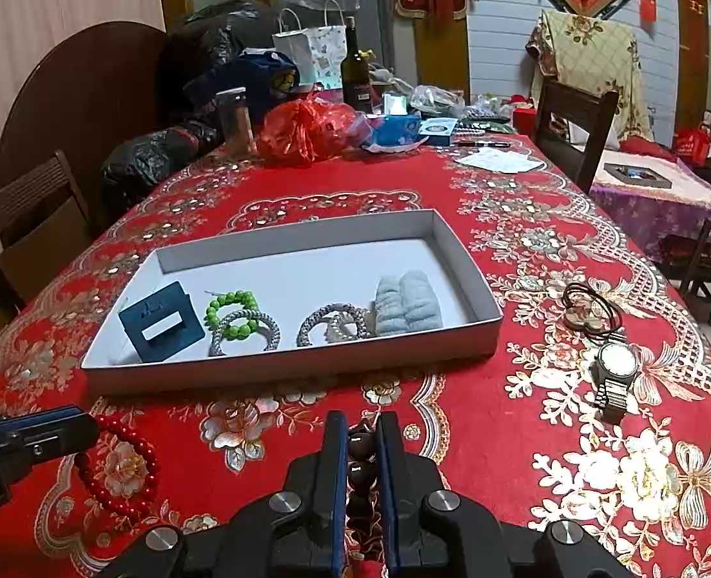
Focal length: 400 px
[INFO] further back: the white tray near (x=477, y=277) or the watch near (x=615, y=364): white tray
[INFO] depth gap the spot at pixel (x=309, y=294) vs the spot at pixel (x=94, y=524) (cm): 19.2
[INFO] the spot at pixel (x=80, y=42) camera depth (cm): 93.6
